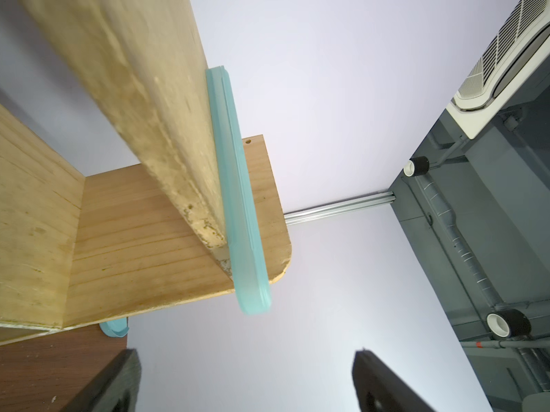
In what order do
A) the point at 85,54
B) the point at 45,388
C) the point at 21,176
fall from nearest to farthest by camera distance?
the point at 85,54 → the point at 21,176 → the point at 45,388

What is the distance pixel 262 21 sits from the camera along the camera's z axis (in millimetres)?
349

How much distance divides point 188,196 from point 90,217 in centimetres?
28.1

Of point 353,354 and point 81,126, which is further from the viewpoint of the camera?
point 353,354

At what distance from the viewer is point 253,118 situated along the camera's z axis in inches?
18.67

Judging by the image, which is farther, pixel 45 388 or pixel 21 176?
pixel 45 388

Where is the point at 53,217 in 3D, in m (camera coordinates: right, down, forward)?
(-0.260, 0.013, 0.248)

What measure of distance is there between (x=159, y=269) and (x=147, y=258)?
22mm

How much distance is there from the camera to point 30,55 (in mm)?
300

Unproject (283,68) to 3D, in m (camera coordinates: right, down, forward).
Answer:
(0.012, -0.216, 0.411)

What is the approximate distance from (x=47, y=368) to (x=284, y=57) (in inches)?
26.90

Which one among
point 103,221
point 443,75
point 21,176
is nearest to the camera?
point 21,176

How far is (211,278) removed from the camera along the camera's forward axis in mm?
243

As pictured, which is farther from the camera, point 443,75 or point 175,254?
point 443,75

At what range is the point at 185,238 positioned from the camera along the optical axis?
10.42 inches

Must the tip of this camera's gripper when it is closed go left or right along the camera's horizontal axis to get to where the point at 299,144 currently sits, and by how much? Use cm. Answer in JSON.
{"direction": "right", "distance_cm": 6.4}

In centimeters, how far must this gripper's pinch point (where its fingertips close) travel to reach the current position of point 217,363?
66.0

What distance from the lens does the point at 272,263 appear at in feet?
0.842

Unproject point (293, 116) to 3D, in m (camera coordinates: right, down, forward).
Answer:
(0.036, -0.170, 0.497)

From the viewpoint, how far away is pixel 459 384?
0.590 meters

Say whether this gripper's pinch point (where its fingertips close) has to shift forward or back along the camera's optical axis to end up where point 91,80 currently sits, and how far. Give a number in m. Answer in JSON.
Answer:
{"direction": "back", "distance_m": 0.037}

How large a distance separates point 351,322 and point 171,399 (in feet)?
1.772

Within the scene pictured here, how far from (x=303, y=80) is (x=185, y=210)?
0.405 meters

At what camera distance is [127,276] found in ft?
0.815

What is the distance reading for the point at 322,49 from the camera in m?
0.405

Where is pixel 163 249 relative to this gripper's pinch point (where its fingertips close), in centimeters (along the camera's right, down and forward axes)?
(-12.4, -0.9, 17.0)

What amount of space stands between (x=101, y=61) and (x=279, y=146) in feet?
1.686
